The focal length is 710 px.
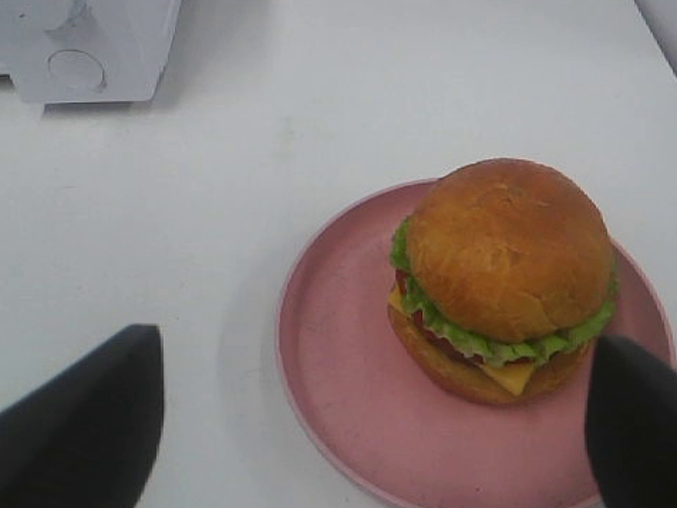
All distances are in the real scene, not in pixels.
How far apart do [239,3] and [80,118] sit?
0.175 m

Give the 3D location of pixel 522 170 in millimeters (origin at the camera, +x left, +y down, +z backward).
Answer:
(-89, -41, -338)

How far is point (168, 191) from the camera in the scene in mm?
478

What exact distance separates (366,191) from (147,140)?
16.5 cm

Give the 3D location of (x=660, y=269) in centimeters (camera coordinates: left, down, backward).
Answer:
(-19.2, 0.9, -41.7)

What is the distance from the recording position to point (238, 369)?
0.393m

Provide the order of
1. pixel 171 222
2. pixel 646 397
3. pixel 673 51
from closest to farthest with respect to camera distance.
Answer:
1. pixel 646 397
2. pixel 171 222
3. pixel 673 51

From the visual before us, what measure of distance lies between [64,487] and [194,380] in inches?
12.25

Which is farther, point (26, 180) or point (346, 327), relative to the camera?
point (26, 180)

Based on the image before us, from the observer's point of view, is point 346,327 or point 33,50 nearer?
point 346,327

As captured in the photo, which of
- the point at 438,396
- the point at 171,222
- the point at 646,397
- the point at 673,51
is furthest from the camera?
the point at 673,51

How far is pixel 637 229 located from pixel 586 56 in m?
0.179

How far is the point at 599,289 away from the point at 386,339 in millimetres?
119

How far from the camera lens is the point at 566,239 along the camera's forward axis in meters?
0.317

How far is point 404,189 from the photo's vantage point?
431mm

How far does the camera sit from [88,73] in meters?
0.494

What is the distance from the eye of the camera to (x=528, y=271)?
1.026ft

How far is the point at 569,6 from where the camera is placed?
0.587 metres

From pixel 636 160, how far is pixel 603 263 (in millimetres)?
181

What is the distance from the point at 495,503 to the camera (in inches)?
13.19

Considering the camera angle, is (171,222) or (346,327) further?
(171,222)

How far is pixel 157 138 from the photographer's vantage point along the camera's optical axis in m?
0.512

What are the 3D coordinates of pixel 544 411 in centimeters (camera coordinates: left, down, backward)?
(-10.3, 7.9, -36.0)
